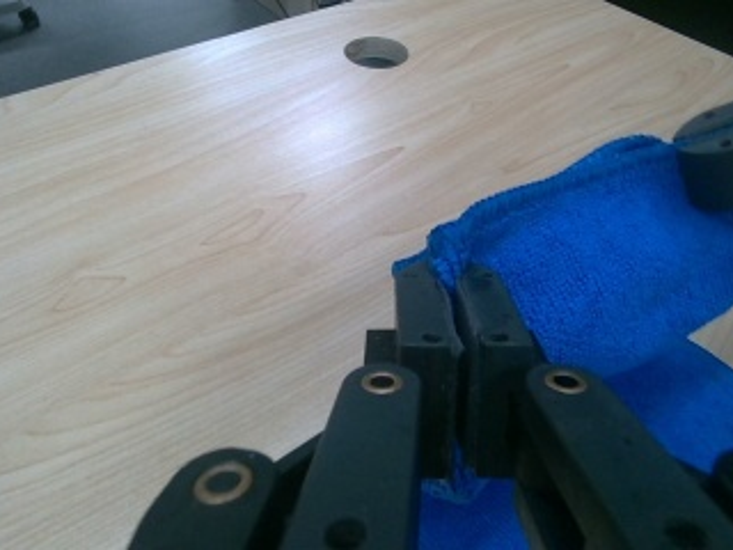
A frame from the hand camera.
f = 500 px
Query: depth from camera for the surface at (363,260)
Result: 24.7 centimetres
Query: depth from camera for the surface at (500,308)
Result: 8.3 centimetres
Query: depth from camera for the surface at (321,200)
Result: 27.3 centimetres
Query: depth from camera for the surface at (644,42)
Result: 41.0 centimetres
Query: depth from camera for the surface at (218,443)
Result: 18.8 centimetres
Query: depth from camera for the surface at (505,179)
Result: 28.9 centimetres
